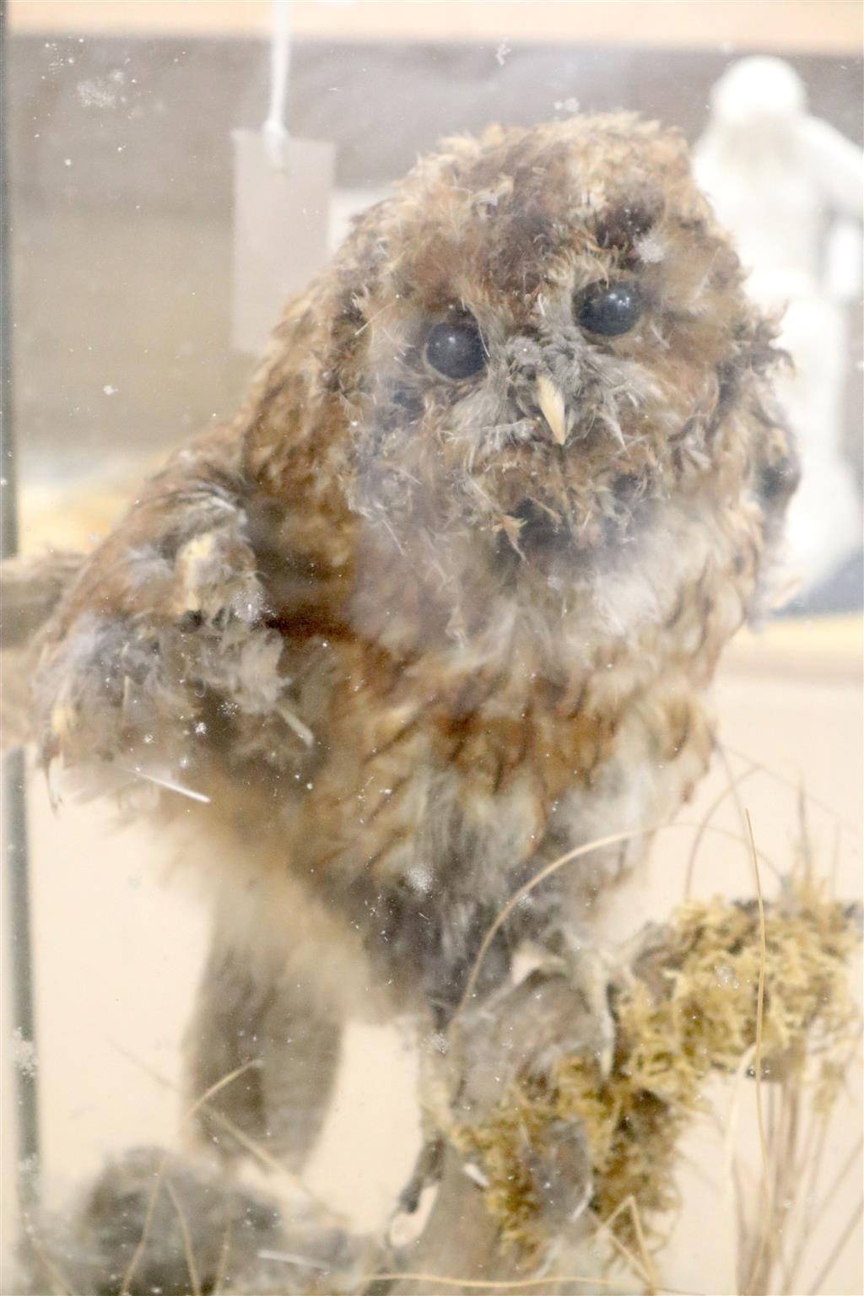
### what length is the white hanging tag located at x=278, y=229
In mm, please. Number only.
73

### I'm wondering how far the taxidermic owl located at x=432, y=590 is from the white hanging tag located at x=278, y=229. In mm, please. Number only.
132

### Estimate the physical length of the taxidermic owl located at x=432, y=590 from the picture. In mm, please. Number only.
365

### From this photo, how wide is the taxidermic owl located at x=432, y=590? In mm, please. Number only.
205

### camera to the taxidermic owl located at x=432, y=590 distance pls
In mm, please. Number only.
446

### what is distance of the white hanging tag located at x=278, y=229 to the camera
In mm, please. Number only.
438

